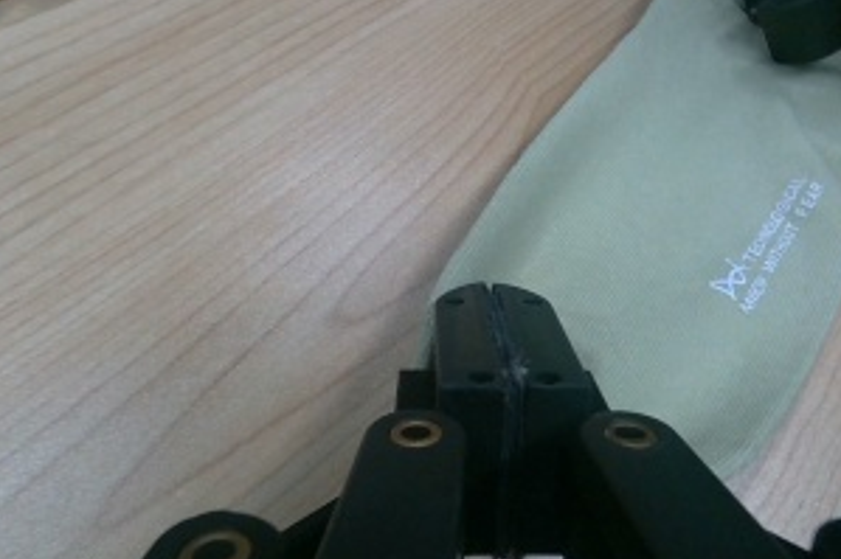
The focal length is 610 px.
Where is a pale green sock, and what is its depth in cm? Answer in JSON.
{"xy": [673, 217], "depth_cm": 13.9}
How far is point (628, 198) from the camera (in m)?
0.139
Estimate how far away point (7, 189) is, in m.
0.116
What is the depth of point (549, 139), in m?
0.141
